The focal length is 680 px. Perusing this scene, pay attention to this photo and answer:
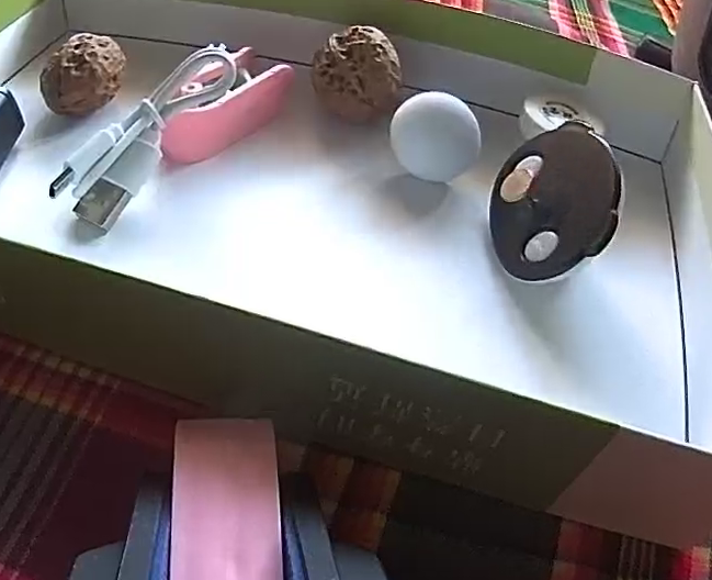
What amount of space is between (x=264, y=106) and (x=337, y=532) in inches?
5.18

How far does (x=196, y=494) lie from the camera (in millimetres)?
103

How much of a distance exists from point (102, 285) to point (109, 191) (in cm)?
6.2

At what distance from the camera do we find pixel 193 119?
18.2cm

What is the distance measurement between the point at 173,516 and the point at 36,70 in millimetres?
194

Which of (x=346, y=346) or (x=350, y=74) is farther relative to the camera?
(x=350, y=74)

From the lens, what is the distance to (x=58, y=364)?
0.468 ft

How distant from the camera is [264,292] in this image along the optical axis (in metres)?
0.164

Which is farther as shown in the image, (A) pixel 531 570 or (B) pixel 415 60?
(B) pixel 415 60

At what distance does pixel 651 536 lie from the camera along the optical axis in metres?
0.129

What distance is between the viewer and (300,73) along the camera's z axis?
0.232 meters

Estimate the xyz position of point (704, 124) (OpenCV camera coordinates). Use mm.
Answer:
(112, -51, 189)

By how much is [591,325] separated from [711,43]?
5.85 inches

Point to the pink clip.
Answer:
(226, 555)

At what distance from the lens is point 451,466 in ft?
0.425

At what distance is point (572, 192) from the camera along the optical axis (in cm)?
16.7

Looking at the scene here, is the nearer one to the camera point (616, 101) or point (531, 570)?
point (531, 570)

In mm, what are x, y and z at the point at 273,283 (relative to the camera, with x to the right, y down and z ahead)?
(-20, -2, 167)
